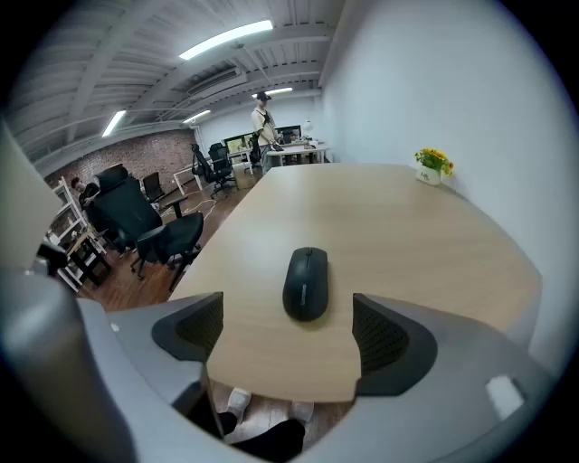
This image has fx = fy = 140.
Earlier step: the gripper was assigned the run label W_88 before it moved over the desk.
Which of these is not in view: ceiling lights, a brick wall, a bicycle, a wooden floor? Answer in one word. Bicycle
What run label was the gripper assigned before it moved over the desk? The gripper was assigned the run label W_88.
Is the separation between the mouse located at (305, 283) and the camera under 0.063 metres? no
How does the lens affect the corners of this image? The wide-angle lens leaves the corners dark and rounded off.
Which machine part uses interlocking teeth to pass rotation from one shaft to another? A gear
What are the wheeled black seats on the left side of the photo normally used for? They are normally used for sitting on while working at a desk.
